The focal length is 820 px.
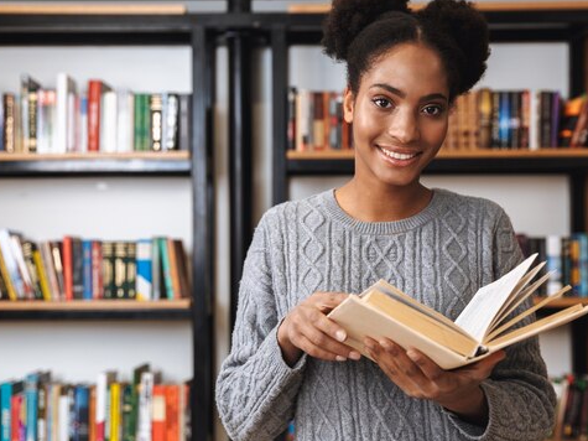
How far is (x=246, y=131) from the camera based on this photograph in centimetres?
294

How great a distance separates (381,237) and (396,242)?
0.02 metres

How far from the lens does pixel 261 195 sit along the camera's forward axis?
3.02 meters

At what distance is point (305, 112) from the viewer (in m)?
2.77

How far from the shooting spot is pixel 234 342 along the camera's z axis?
1174 mm

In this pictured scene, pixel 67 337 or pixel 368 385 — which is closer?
pixel 368 385

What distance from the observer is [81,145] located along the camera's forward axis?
278cm

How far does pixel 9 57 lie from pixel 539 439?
258 centimetres

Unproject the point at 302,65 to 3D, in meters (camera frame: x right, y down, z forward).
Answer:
(0.03, -0.58, 3.06)

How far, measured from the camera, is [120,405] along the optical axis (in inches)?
107

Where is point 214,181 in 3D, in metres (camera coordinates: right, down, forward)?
(-0.29, -0.14, 3.02)

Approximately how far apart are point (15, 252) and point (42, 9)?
0.81m

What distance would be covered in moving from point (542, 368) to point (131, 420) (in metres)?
1.90

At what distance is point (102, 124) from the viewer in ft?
9.14

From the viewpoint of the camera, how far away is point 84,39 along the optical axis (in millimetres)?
3029

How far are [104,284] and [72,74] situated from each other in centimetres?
83

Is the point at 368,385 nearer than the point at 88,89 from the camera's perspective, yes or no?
Yes

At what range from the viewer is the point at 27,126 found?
9.06ft

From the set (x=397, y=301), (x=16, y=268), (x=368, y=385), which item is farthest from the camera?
(x=16, y=268)

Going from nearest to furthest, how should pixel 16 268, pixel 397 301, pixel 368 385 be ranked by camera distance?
pixel 397 301 < pixel 368 385 < pixel 16 268

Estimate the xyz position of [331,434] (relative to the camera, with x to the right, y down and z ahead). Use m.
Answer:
(0.05, 0.28, 1.09)

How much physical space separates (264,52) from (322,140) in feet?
1.59

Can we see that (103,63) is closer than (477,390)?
No
